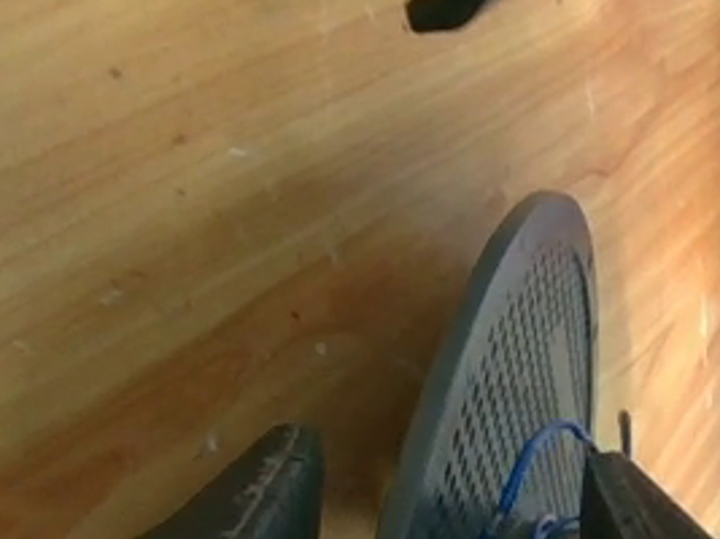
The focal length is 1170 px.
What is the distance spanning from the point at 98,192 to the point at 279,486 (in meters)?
0.060

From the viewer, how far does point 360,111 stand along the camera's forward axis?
210 millimetres

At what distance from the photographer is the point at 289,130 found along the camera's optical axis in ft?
0.637

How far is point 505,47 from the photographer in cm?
25.0

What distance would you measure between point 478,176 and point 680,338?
0.137 metres

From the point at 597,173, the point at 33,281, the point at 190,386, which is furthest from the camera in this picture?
the point at 597,173

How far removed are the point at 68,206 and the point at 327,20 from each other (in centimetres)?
6.2

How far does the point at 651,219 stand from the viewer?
1.064 ft

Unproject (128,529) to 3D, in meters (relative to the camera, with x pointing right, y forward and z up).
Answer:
(-0.034, 0.173, -0.039)

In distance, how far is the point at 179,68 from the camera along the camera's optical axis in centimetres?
17.3

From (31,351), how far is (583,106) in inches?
6.59

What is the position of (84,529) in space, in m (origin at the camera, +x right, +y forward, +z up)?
(-0.038, 0.166, -0.037)

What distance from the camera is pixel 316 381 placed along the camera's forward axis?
0.207m

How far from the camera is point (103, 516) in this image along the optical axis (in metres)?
0.169

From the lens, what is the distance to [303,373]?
203 millimetres

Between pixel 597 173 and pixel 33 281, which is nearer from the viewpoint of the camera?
pixel 33 281

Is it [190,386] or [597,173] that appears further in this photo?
[597,173]

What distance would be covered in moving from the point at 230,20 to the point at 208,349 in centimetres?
5.0

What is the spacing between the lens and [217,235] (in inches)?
7.20

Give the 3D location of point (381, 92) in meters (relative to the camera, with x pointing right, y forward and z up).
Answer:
(0.004, 0.214, 0.032)

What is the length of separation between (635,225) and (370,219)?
124 millimetres

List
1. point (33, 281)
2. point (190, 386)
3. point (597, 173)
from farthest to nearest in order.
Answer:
point (597, 173), point (190, 386), point (33, 281)
